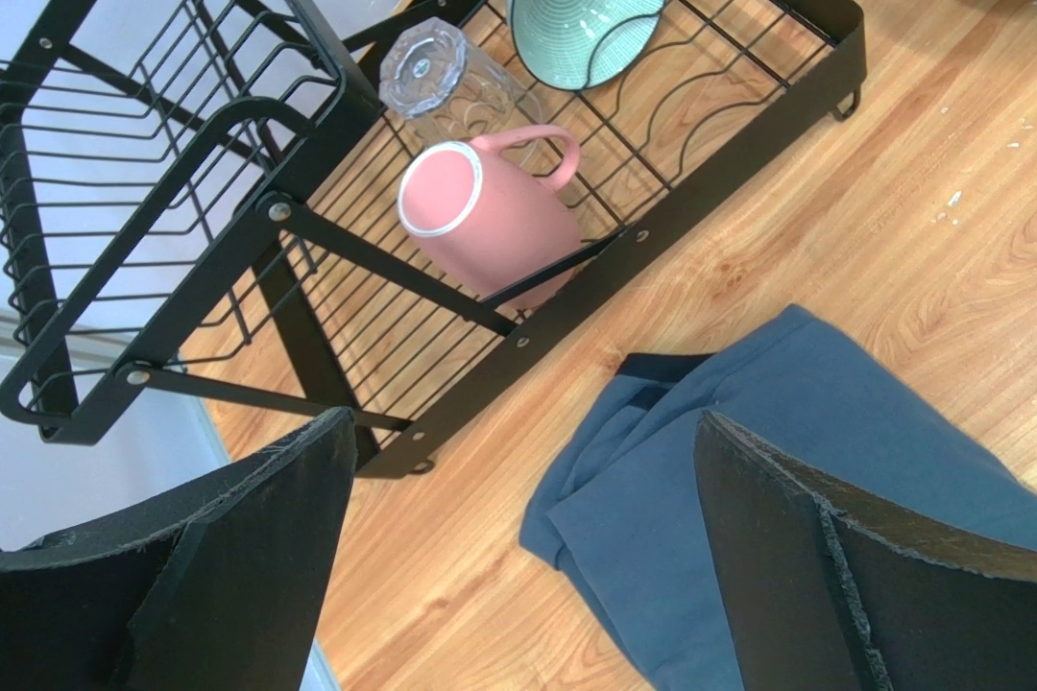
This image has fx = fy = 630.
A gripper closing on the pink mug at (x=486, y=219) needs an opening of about 9.6 cm.
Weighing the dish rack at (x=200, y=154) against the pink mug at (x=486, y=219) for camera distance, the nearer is the dish rack.
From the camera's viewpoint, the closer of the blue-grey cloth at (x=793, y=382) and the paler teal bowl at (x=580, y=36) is the blue-grey cloth.
